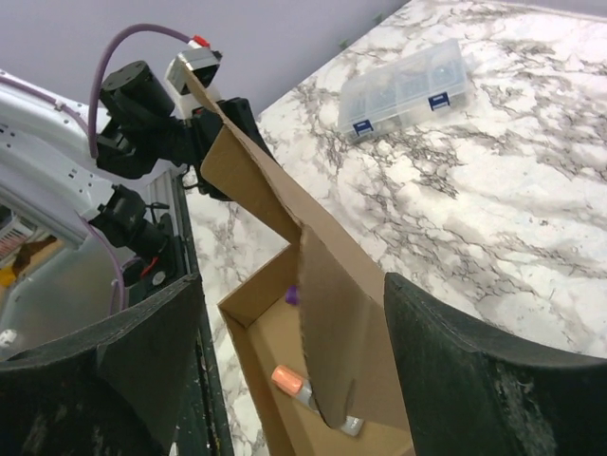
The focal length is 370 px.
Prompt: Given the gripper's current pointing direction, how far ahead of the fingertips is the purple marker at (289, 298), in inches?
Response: Estimated 6.4 in.

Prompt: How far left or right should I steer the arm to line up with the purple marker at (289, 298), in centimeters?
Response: My estimate is 1.5 cm left.

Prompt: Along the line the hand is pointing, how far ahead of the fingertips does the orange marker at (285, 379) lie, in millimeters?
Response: Something like 57 mm.

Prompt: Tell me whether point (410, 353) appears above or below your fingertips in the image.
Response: Point (410, 353) appears below the fingertips in the image.

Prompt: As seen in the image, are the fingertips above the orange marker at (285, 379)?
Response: Yes.

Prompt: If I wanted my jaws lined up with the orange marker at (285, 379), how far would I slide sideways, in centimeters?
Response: Around 1.6 cm left.

